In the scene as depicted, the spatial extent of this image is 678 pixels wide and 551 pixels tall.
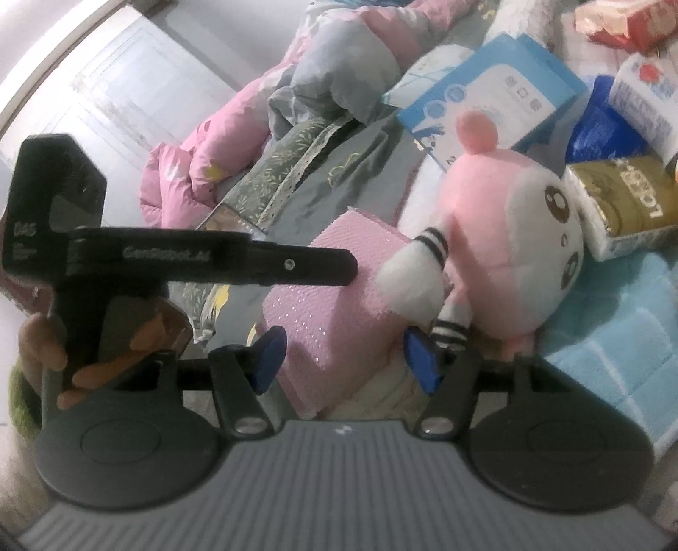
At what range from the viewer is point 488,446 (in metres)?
0.05

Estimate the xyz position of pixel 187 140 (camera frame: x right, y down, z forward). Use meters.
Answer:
(-0.692, -0.524, 1.196)

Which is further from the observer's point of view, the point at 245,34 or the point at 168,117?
the point at 245,34

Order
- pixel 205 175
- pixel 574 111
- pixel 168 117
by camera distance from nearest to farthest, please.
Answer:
pixel 574 111 < pixel 205 175 < pixel 168 117

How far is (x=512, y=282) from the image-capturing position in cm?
12.7

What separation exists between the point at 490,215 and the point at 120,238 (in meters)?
0.15

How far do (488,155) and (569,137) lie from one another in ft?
0.31

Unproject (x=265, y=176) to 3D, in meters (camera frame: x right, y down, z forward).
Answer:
(-0.140, -0.147, 0.529)

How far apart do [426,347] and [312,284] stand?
60 millimetres

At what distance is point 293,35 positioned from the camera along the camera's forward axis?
2.44m

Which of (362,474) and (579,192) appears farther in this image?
(579,192)

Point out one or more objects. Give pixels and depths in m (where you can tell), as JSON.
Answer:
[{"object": "gold tissue pack", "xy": [627, 208]}, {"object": "plush toy", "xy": [509, 237], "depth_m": 0.123}, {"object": "light blue towel", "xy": [615, 318]}]

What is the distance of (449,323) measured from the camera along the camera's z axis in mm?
145

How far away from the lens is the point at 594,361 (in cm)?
8.3

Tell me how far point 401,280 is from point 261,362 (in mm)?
66

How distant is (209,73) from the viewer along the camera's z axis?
2.32m

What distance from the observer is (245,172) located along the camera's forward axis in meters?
0.93

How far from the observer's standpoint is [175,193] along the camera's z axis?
878 mm
